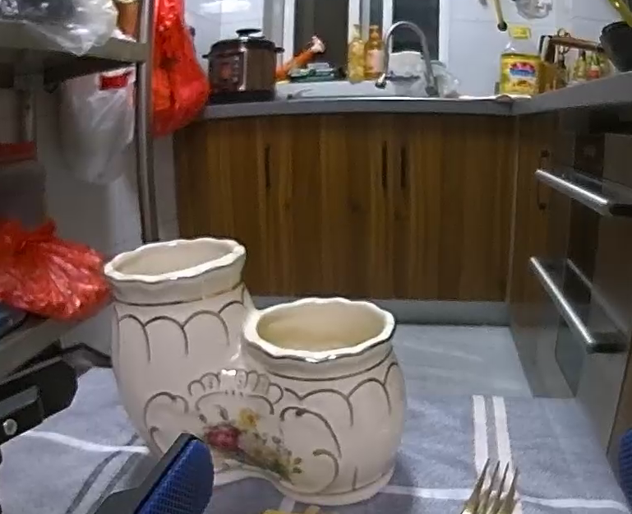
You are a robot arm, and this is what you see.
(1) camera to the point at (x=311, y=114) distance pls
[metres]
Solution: roughly 1.642 metres
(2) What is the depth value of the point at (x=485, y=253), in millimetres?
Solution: roughly 1638 millimetres
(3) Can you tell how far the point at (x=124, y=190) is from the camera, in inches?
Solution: roughly 57.4 inches
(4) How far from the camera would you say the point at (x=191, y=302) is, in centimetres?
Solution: roughly 25.4 centimetres
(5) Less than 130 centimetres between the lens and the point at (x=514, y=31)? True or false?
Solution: false
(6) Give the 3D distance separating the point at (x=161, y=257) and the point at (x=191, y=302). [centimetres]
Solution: roughly 7.1 centimetres
